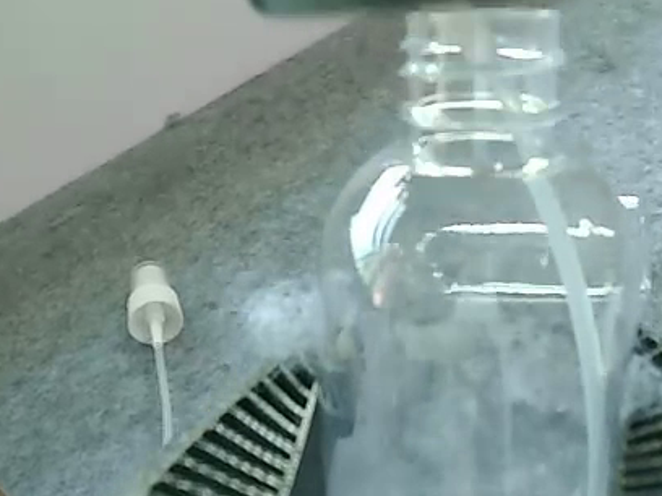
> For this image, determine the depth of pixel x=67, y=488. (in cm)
28.2
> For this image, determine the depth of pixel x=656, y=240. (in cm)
29.0
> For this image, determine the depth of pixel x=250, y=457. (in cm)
9.9
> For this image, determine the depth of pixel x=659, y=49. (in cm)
41.4
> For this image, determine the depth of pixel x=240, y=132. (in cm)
47.8
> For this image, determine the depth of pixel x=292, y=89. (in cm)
50.9
